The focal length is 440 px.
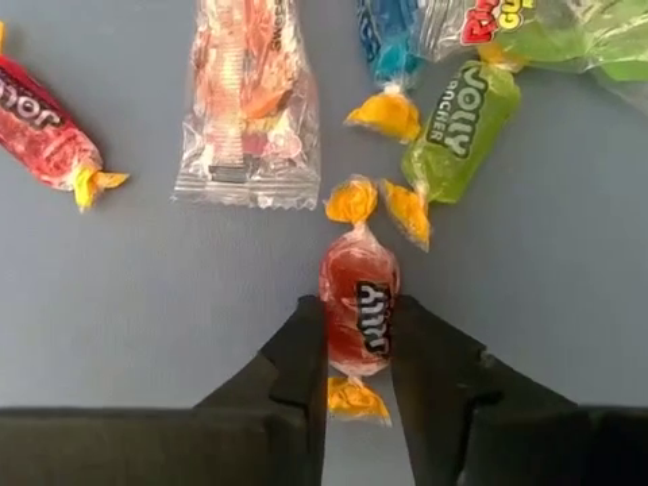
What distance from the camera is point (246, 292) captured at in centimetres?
10.9

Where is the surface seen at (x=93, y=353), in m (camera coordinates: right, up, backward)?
(-0.059, -0.028, -0.110)

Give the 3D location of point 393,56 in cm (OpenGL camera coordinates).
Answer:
(1.6, 4.3, -10.0)

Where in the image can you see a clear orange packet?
(245, 108)

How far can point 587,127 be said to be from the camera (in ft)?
0.349

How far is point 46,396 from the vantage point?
0.363ft

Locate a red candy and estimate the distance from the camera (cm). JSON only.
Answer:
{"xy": [355, 300], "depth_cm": 10.1}

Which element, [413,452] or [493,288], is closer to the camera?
[413,452]

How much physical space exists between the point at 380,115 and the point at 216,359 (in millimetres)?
72

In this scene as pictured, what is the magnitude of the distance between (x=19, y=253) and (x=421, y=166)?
4.04 inches

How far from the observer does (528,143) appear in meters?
0.107

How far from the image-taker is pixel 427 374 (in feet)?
0.249

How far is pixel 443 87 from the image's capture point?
4.15 inches

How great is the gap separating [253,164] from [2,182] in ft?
0.212

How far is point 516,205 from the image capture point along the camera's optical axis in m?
0.107

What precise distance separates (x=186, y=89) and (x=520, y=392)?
0.097m

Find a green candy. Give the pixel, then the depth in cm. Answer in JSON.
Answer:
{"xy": [461, 123], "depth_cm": 10.1}

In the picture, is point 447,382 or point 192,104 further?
point 192,104

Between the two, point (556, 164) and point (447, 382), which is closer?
point (447, 382)

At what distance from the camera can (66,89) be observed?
0.355 ft
